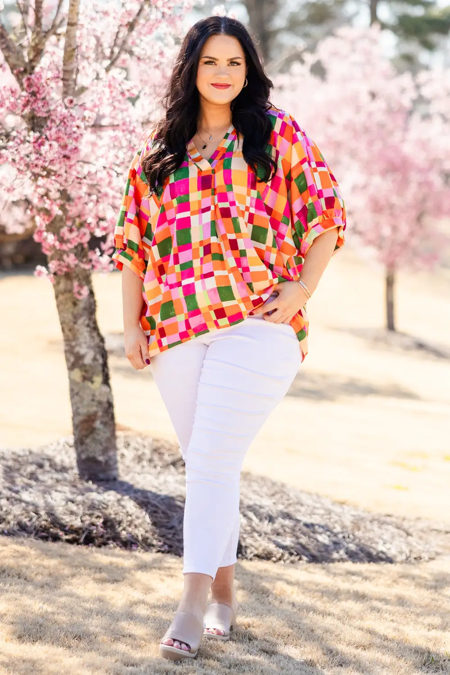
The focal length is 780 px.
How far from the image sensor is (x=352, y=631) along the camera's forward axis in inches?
109

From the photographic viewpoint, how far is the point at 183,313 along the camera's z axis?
8.23 ft

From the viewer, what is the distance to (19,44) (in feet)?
14.3

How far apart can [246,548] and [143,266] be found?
1.72 meters

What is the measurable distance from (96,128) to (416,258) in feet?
45.0

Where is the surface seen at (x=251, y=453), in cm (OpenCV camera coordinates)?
(22, 96, 646)

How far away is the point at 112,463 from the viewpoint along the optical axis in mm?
4660

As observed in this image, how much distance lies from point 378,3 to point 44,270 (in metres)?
18.4

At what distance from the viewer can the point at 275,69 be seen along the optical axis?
54.7ft

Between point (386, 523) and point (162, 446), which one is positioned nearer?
point (386, 523)

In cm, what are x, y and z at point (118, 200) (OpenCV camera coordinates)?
(-58, -75, 428)

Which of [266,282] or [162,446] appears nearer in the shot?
[266,282]

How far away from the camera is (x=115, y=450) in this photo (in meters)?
4.70

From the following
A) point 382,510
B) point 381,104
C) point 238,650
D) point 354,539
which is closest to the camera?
point 238,650

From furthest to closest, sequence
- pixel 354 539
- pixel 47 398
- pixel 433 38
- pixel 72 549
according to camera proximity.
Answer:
1. pixel 433 38
2. pixel 47 398
3. pixel 354 539
4. pixel 72 549

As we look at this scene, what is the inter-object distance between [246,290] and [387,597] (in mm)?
1593

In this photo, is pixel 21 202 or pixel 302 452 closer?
pixel 21 202

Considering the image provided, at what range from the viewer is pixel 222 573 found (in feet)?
8.54

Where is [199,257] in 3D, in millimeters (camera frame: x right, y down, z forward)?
(-83, -256, 2510)

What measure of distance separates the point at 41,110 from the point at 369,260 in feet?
48.6

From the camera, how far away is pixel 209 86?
256 centimetres

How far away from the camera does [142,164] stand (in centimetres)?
268

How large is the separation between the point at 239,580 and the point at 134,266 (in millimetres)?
1450
